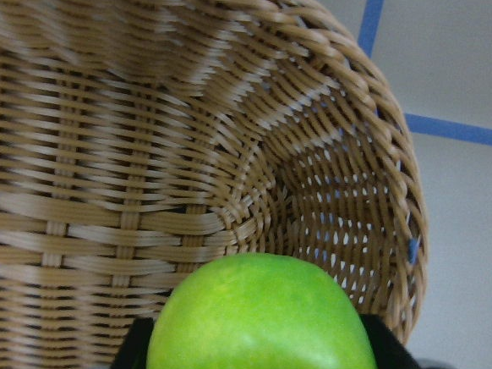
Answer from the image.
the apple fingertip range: 2.7 centimetres
